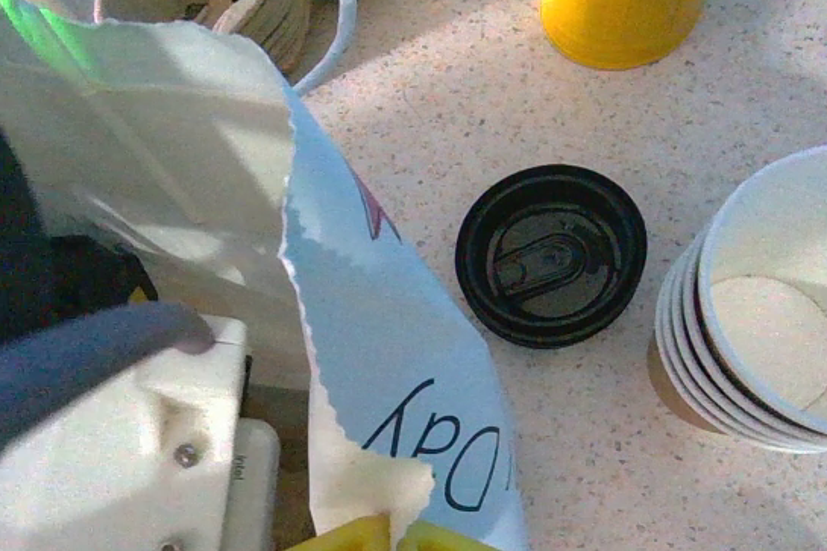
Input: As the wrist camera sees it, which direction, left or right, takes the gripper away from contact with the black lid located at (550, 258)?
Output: left
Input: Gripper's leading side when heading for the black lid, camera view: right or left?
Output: right
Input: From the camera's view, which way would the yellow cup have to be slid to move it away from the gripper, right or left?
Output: right
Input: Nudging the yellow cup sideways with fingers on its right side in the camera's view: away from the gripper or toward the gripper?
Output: toward the gripper
